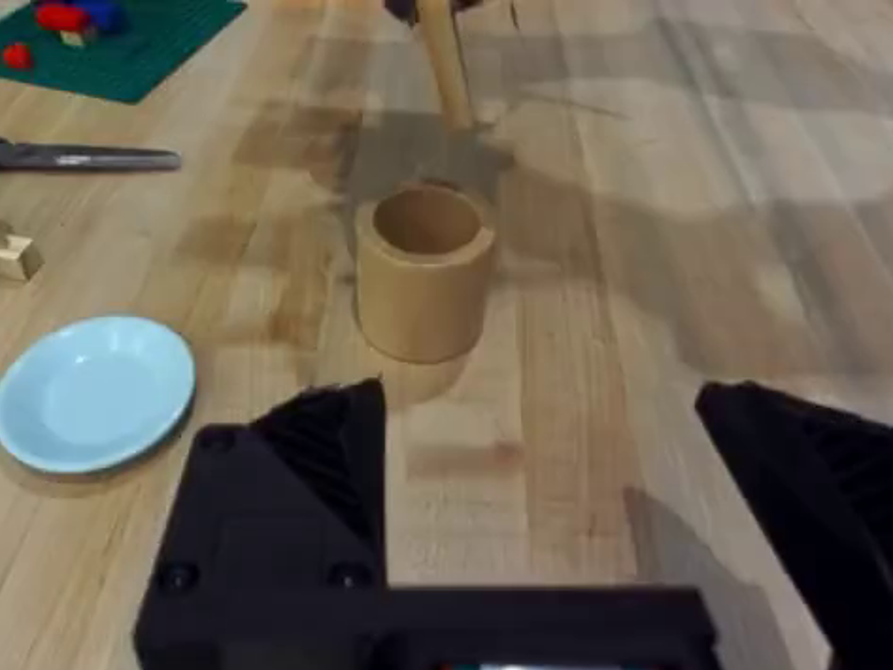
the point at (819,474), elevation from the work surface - 14 centimeters.
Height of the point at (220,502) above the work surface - 12 centimeters.
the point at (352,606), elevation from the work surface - 14 centimeters.
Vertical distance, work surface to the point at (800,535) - 13 centimeters.
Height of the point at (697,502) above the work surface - 0 centimeters.
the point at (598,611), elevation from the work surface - 15 centimeters.
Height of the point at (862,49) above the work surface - 0 centimeters.
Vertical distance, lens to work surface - 23 centimeters.
